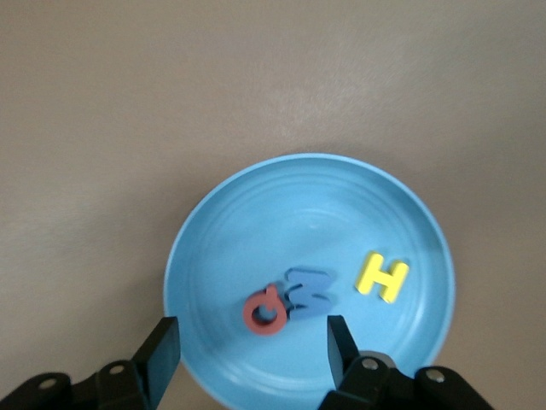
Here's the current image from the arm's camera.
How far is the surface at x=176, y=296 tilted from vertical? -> 51°.
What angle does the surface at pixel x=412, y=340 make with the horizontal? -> 33°.
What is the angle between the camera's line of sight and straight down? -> 8°.
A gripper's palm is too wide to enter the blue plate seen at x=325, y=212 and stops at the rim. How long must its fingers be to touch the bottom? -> 0.019 m.
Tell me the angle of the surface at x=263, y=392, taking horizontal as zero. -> 28°.
